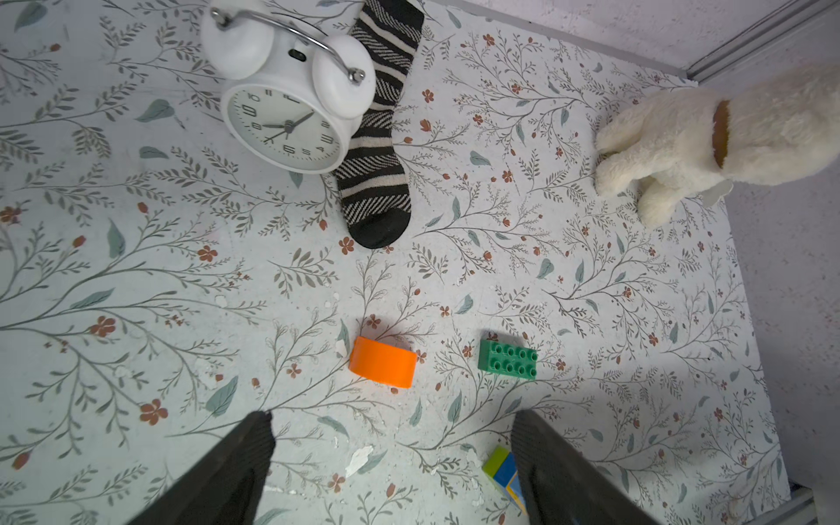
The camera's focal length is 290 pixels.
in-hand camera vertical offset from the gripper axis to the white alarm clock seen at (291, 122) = Up by 7.4 centimeters.
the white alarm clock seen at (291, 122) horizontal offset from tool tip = Left by 9.0 centimeters.
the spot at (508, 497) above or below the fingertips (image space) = Below.
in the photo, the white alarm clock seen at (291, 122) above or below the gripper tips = Above.
